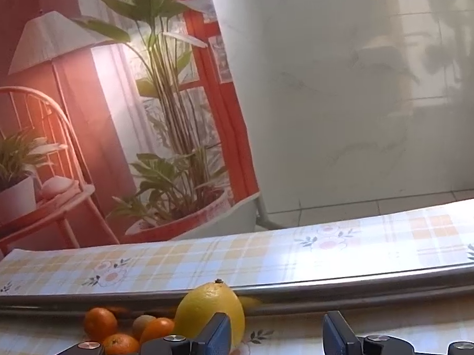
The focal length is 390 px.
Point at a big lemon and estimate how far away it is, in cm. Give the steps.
Position in the image: (211, 298)
Opposite edges: (179, 302), (244, 318)
Size in pixels = √((244 - 179)² + (318 - 302)²) = 67 px
Real size ≈ 5.2 cm
Distance = focal length · real size / size in pixels = 390 · 5.2 / 67 = 30.3 cm
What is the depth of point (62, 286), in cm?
45.7
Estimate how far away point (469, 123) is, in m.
1.250
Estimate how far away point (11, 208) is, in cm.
81.8
